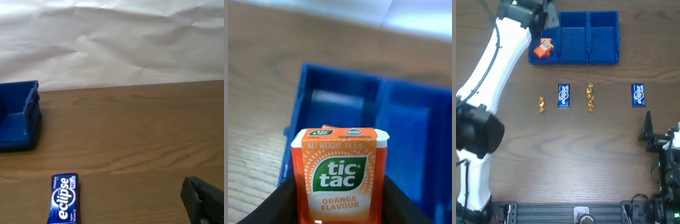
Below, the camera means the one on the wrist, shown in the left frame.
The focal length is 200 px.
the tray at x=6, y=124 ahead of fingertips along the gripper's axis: 27.8 centimeters
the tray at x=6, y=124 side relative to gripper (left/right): left
